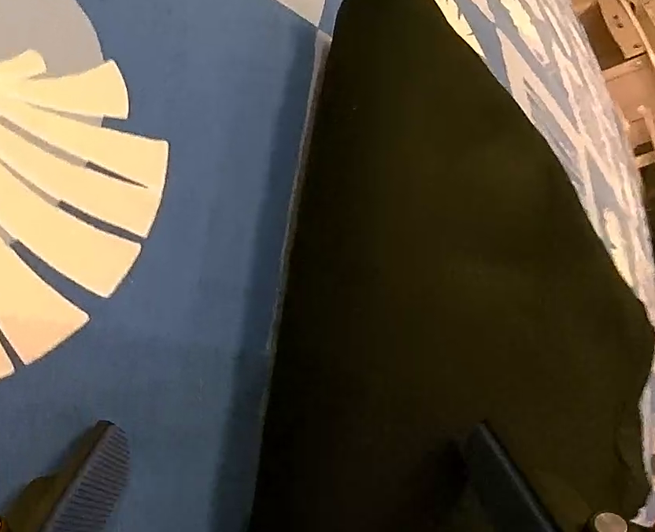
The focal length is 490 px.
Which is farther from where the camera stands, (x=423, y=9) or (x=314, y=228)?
(x=423, y=9)

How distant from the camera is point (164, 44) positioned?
15.0 cm

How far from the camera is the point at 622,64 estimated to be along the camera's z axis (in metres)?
1.96

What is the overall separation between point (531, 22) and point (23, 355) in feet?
2.48

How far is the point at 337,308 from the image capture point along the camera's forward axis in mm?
138

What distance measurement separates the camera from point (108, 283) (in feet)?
0.39

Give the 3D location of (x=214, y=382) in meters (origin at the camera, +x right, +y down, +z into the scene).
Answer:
(-0.032, 0.033, 0.132)

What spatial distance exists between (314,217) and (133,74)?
76 millimetres

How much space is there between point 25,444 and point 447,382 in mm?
115

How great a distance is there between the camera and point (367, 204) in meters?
0.15

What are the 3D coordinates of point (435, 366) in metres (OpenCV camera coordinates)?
(0.032, 0.029, 0.136)

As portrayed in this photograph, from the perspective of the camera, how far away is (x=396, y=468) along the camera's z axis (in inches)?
4.85

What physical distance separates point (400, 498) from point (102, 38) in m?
0.17

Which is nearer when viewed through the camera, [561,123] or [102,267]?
[102,267]

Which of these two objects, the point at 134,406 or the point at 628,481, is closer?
the point at 134,406

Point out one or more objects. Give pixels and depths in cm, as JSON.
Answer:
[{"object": "pants", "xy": [453, 282], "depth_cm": 14.8}]

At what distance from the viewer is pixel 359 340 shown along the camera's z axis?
133 mm

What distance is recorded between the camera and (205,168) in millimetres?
149
